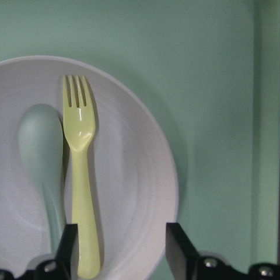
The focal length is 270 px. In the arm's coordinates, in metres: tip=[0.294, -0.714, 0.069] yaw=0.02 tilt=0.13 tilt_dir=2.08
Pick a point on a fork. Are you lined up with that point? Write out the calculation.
Fork: at (81, 174)
Spot straight below the gripper: (121, 213)
Offset right in the image ≈ -0.030 m
Offset up in the image ≈ 0.033 m
Image right, in the arm's axes = (cos(yaw), sin(yaw)) = (cos(0.02), sin(0.02)) = (1.000, 0.020)
Image up, in the arm's axes = (-sin(yaw), cos(yaw)) = (-0.020, 1.000)
Move = offset right × image right + offset up × image up = -0.030 × (1.000, 0.020) + 0.033 × (-0.020, 1.000) = (-0.031, 0.032) m
Target = tip + move = (0.294, -0.714) + (-0.031, 0.032) = (0.263, -0.682) m
Distance to move = √((-0.031)² + 0.032²) = 0.045 m
Lined up (within 0.02 m)? 0.045 ≥ 0.02, so no
